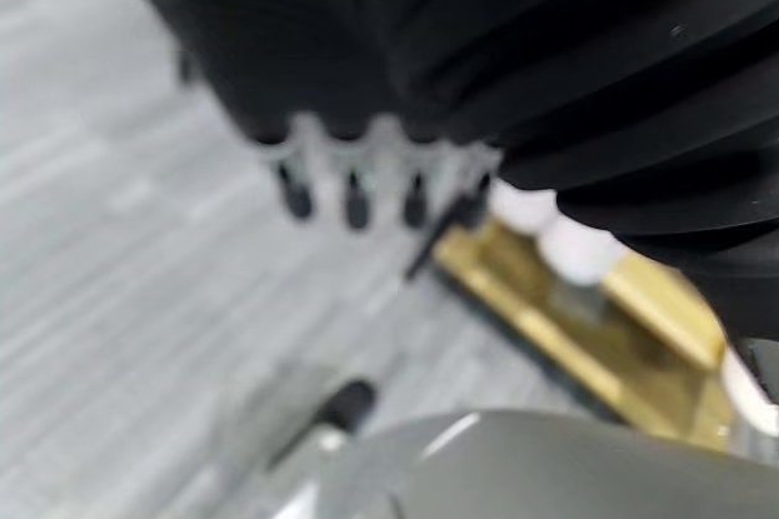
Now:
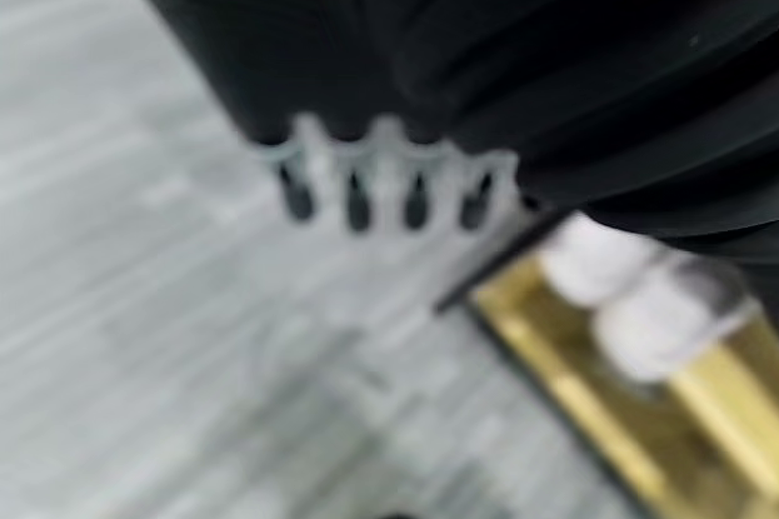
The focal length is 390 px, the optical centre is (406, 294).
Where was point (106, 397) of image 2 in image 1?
[109, 393]
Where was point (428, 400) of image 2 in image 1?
[412, 355]
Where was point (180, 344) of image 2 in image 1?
[173, 335]
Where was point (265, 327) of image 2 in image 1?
[252, 310]
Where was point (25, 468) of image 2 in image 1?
[38, 470]
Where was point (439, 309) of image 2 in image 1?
[409, 275]
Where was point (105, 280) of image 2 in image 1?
[87, 286]
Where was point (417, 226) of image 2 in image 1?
on the gripper
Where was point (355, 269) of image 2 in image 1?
[326, 249]
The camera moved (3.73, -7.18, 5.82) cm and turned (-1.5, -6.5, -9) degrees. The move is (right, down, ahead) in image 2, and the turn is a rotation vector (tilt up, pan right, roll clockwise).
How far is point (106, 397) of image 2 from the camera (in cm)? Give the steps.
Match in image 1: (109, 393)
Lens distortion: small
Without the rotation = (109, 393) rotated by (1.5, 6.5, 9) degrees = (165, 335)
Parallax in y = 335 - 397 = -62 px
Pixels from centre = 335 - 294 = 41 px
Depth = (focal length · move down - pixels from centre · move ahead) / parallax = (390 · (-7.18) - 41 · 5.82) / (-62) = (-2800.2 - 238.62) / (-62) = -3038.82 / (-62) = 49.0 cm
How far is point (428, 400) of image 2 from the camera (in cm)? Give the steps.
Match in image 1: (412, 355)
Lens distortion: small
Without the rotation = (412, 355) rotated by (1.5, 6.5, 9) degrees = (447, 349)
Parallax in y = 349 - 400 = -51 px
Pixels from centre = 349 - 294 = 55 px
Depth = (focal length · move down - pixels from centre · move ahead) / parallax = (390 · (-7.18) - 55 · 5.82) / (-51) = (-2800.2 - 320.1) / (-51) = -3120.3 / (-51) = 61.2 cm
